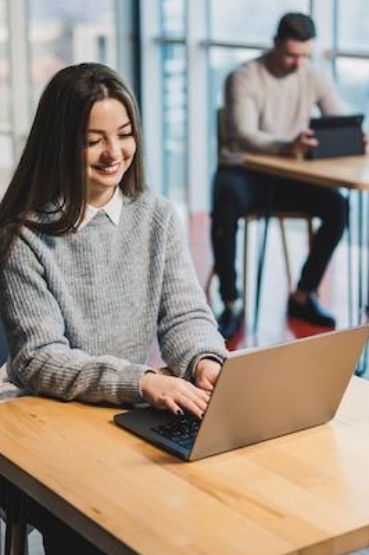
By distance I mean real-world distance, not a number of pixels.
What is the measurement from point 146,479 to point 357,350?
1.26 feet

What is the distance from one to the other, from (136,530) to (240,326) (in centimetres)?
340

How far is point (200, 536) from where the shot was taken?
1520 mm

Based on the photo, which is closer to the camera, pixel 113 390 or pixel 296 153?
pixel 113 390

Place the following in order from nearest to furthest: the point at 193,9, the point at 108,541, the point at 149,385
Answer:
1. the point at 108,541
2. the point at 149,385
3. the point at 193,9

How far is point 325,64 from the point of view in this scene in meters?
6.19

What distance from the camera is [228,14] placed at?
6.88 m

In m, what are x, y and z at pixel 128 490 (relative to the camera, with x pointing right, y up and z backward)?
(-0.08, -0.30, -1.66)

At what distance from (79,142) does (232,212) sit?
2842 mm

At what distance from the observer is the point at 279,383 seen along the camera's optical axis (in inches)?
68.8

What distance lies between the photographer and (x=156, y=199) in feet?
7.51

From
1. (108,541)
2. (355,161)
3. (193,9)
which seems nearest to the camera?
(108,541)

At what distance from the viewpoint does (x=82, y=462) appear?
1.75 metres

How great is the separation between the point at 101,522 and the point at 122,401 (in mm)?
437

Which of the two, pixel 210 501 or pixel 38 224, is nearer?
pixel 210 501

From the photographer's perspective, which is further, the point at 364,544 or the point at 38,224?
the point at 38,224

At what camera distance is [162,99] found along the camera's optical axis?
7402 mm

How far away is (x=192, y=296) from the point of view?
225 centimetres

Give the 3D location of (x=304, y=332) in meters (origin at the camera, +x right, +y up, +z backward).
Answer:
(0.50, -0.23, -4.83)

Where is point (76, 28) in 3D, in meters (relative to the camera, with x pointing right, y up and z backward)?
(-0.67, 1.56, -7.19)

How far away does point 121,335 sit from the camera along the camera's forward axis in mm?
2201

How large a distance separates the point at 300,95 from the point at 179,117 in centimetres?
232

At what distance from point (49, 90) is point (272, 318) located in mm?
3045
